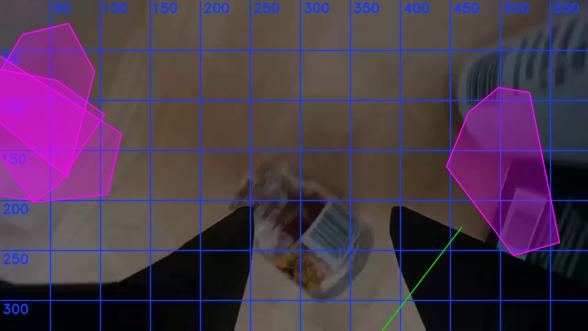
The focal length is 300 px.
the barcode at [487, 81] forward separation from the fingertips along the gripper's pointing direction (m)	0.017
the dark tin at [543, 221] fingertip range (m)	0.087
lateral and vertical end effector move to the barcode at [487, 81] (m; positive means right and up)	[+0.060, +0.048]
